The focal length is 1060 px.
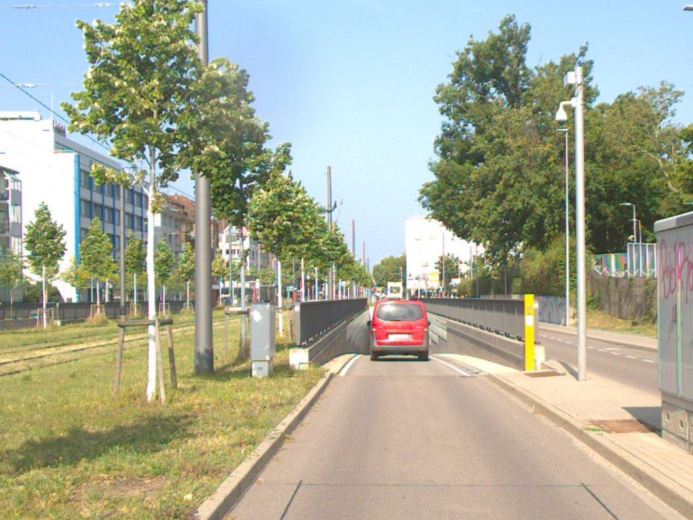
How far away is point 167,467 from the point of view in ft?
29.5

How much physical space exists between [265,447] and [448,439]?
249cm

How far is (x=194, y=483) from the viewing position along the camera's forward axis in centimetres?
826

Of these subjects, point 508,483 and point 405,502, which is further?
point 508,483

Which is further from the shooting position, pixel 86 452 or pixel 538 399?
pixel 538 399

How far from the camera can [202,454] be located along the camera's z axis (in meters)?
9.57

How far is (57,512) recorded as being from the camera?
7.55 m

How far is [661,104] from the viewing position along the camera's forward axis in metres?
74.6

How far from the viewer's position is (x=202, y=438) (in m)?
11.3

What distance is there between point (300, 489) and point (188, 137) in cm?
809

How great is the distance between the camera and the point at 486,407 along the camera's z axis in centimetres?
1604

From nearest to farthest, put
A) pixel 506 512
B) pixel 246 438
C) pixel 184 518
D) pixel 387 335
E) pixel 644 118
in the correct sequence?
pixel 184 518 < pixel 506 512 < pixel 246 438 < pixel 387 335 < pixel 644 118

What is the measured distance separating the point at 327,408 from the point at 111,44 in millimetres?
5831

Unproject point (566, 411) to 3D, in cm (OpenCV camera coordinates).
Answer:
(291, 192, 1378)

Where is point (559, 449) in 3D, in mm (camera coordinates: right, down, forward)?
(2276, 1923, 11080)

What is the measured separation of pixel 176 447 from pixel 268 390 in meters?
7.42

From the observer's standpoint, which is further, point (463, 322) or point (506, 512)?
point (463, 322)

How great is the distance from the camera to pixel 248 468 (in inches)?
358

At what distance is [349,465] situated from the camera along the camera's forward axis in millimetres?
10170

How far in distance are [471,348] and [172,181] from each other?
2331 cm

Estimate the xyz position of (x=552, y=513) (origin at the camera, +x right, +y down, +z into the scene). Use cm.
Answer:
(152, 178, 766)

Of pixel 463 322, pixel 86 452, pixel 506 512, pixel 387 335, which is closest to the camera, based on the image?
pixel 506 512

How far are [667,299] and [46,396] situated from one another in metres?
11.9
